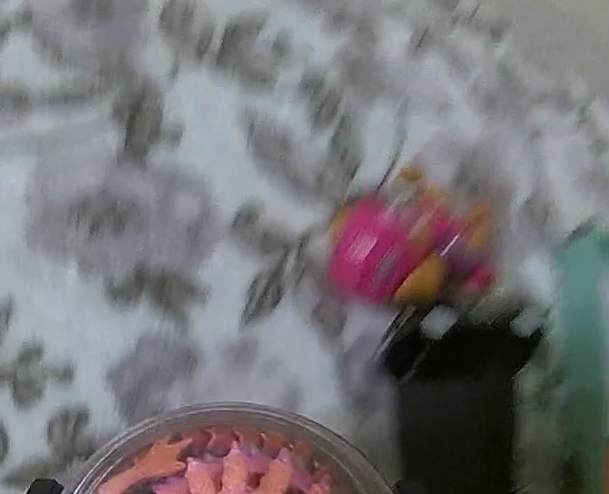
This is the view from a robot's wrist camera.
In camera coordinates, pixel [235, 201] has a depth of 22.5 cm.
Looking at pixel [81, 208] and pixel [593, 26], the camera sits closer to pixel [81, 208].
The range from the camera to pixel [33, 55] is 22.8 cm.
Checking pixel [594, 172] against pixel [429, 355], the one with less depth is pixel [429, 355].
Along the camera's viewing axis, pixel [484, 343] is 19.9 cm out.
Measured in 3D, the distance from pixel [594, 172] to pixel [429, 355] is 22.7 cm.
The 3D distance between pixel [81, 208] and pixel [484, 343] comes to 16.0 cm.
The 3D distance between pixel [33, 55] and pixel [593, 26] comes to 38.1 cm.
